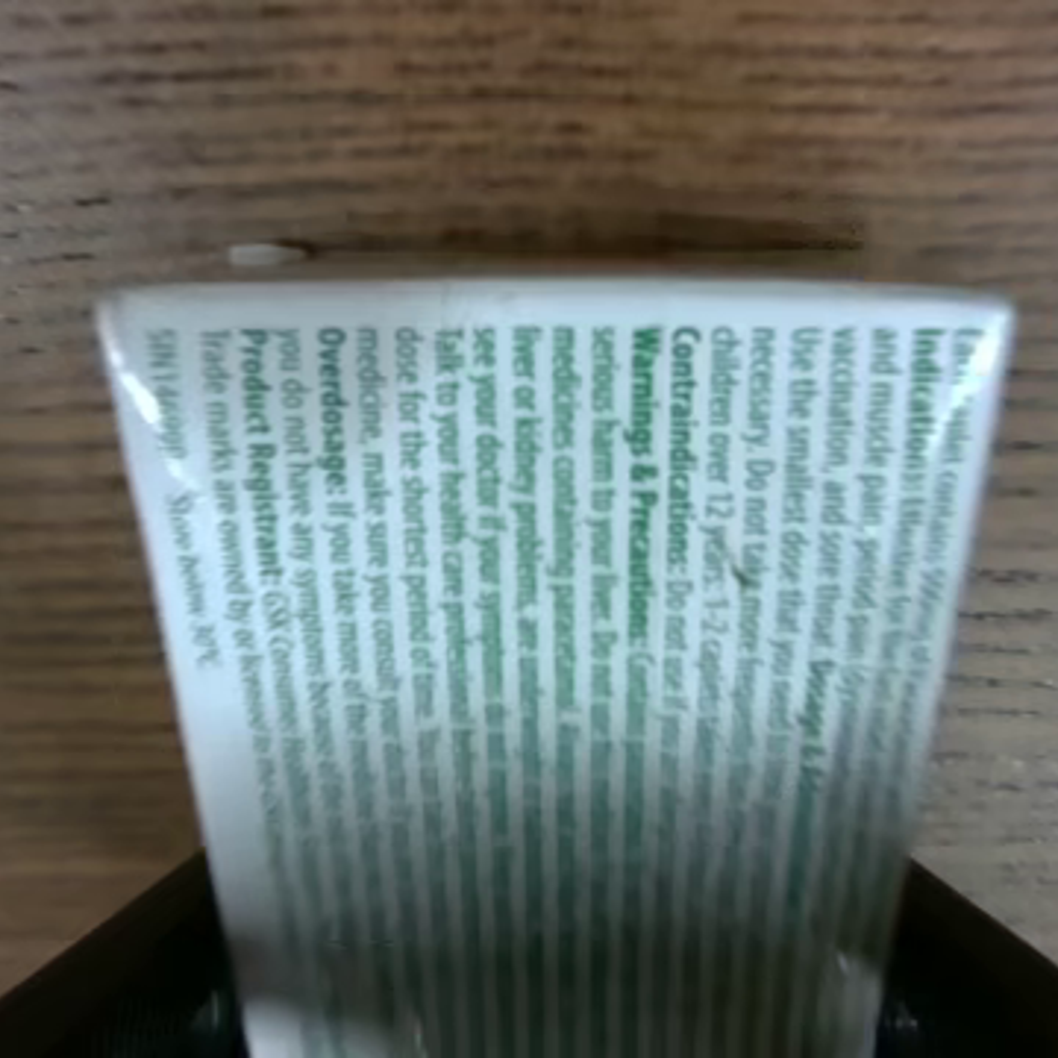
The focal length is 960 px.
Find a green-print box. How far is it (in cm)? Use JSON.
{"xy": [568, 592], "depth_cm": 5.8}
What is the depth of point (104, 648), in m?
0.092
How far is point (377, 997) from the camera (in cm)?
7.0
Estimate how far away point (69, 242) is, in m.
0.077
